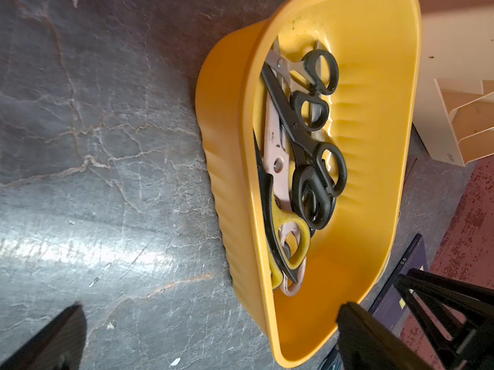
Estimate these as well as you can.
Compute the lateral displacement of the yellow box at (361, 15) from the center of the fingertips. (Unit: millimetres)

103 mm right.

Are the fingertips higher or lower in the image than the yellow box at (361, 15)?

The fingertips are lower in the image.

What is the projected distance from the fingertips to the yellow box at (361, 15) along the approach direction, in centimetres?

14.2 cm or so.

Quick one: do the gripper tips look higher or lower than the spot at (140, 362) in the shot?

In the shot, the gripper tips appear higher than the spot at (140, 362).

